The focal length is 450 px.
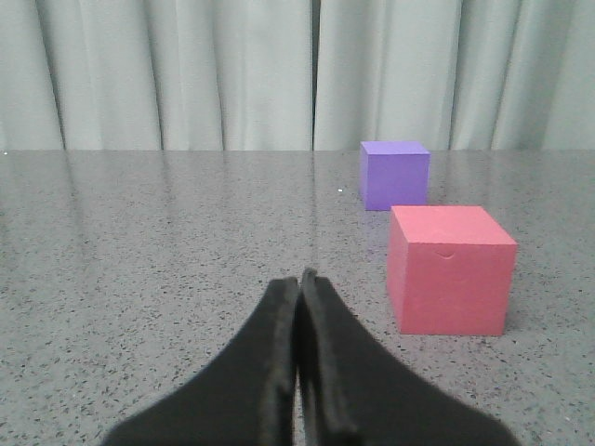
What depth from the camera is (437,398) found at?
2.59 inches

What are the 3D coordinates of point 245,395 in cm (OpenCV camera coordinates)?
(-0.8, 2.8, 6.6)

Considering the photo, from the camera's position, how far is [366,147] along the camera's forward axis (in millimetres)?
481

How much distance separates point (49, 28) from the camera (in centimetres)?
68.4

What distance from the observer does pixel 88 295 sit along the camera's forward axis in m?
0.323

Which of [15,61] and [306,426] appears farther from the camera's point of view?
[15,61]

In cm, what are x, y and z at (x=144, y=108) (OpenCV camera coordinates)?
(-23.8, -14.6, 71.0)

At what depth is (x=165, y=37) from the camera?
68.5 centimetres

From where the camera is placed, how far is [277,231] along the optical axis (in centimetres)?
42.5

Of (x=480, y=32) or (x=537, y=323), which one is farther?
(x=480, y=32)

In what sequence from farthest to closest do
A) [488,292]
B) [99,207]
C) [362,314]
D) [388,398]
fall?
[99,207]
[362,314]
[488,292]
[388,398]

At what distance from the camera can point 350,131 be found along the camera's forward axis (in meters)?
0.728

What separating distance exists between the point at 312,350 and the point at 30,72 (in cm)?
75.8

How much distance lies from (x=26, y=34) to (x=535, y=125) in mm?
780

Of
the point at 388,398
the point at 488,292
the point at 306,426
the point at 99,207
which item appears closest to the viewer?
the point at 388,398

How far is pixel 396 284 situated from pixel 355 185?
27.5 cm

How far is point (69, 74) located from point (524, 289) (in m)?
0.688

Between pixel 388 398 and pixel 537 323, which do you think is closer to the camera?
pixel 388 398

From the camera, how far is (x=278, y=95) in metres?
0.703

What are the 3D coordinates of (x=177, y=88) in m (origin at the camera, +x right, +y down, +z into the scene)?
(-0.188, -0.176, 0.710)

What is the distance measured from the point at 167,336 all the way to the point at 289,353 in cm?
21.3

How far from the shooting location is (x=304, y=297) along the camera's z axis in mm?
109

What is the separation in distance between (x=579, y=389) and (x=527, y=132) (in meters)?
0.574
